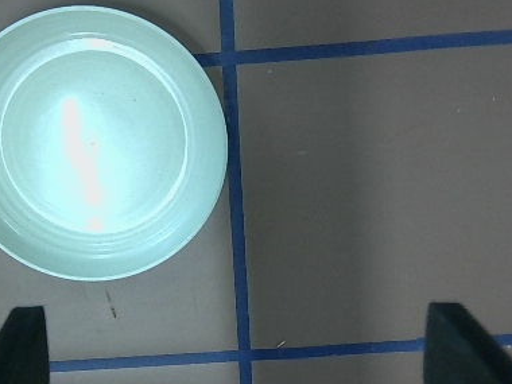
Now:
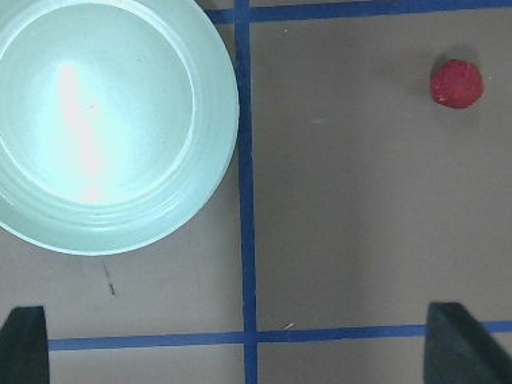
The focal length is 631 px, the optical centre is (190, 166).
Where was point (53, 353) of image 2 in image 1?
[58, 373]
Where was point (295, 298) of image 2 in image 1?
[286, 318]
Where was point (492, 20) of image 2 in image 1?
[458, 58]
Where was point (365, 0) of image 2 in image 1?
[341, 42]
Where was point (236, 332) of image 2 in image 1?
[231, 350]
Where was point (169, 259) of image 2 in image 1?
[166, 283]
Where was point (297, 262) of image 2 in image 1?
[286, 283]
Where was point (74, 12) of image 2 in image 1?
[76, 58]
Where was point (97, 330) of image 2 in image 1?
[101, 352]
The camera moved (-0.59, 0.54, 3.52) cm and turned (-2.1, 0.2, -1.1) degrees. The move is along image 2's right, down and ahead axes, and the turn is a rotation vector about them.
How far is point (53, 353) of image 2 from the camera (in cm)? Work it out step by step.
Same point in image 1: (58, 373)
Lens distortion: small
Without the rotation = (58, 373) rotated by (2.1, -0.2, 1.1) degrees = (53, 345)
Disparity in y = 345 - 353 = -8 px, too small to triangulate
Depth by eye ~ 47.9 cm
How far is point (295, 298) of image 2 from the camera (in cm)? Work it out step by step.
Same point in image 1: (286, 318)
Lens distortion: small
Without the rotation = (286, 318) rotated by (2.1, -0.2, 1.1) degrees = (280, 295)
Disparity in x = 280 - 295 = -15 px
Pixels from centre = 280 - 190 = 90 px
Depth = (focal length * move right - pixels from centre * move ahead) / disparity = (631 * (-0.59) - 90 * 3.52) / (-15) = (-372.29 - 316.8) / (-15) = -689.09 / (-15) = 45.9 cm
